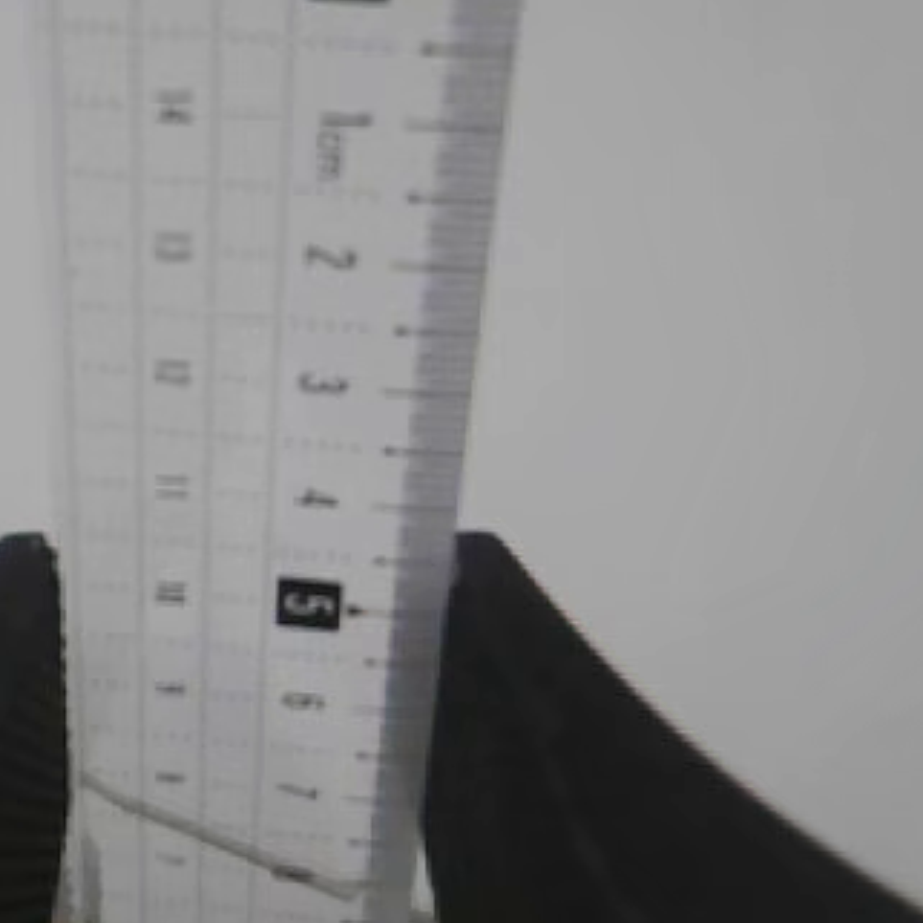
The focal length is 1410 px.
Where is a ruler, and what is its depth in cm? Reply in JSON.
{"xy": [283, 47], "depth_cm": 8.6}
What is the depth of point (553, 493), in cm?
40.9
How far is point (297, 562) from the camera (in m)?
0.104
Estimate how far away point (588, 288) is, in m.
0.487
